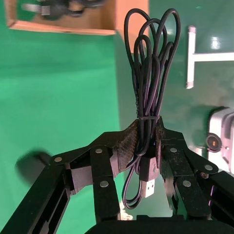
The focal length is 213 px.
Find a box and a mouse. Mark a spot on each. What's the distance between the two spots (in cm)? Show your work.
Box: at (71, 26), depth ≈ 37.5 cm
Mouse: at (30, 165), depth ≈ 38.1 cm
Gap across the image ≈ 26.0 cm
Depth gap = 38.1 − 37.5 = 0.6 cm
Straight-line distance = √(gap across the image² + depth gap²) = √(26.0² + 0.6²) = 26.0 cm
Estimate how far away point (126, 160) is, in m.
0.13
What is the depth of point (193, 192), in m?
0.08
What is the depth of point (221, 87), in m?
0.69
